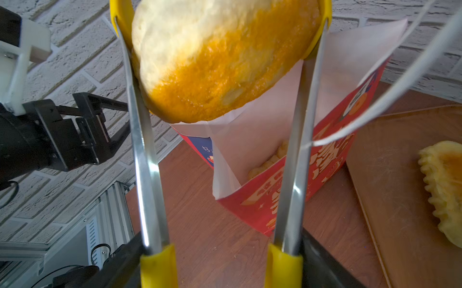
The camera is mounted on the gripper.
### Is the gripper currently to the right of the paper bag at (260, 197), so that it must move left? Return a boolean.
False

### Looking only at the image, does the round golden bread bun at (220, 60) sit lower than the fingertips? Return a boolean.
False

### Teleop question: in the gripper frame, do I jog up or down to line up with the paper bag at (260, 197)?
Down

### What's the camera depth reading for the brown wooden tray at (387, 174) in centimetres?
Roughly 29.8cm

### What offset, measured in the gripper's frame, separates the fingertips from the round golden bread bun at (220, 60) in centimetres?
Left: 0.2cm, then up: 8.6cm, then forward: 1.6cm

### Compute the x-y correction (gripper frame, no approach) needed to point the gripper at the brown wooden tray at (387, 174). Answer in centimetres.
Right: 30.0cm, then down: 9.6cm

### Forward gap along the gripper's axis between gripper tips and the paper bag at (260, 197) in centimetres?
Roughly 5.1cm

